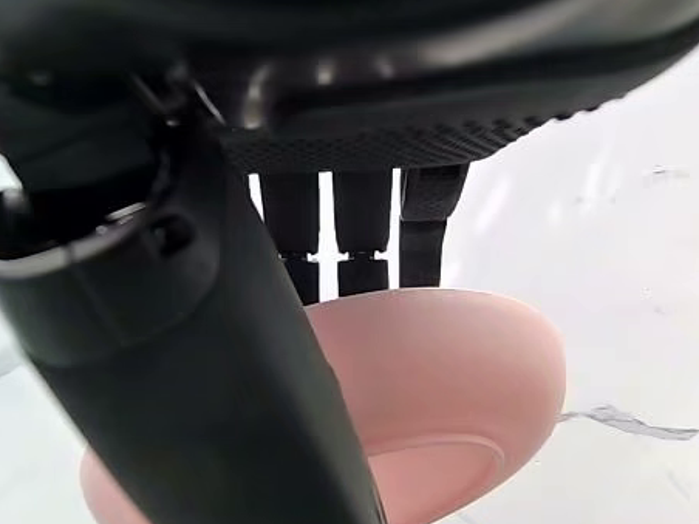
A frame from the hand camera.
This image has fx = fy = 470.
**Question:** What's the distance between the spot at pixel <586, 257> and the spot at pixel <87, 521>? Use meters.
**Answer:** I'd say 0.733 meters.

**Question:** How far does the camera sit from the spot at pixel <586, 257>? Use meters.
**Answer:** Looks like 0.493 meters.

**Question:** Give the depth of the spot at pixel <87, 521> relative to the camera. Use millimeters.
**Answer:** About 616 millimeters.

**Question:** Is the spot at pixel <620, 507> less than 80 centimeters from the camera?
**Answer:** Yes.

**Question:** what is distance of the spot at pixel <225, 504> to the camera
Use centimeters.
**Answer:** Maybe 6.2 centimeters.

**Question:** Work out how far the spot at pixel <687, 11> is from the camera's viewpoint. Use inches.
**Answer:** Around 2.0 inches.

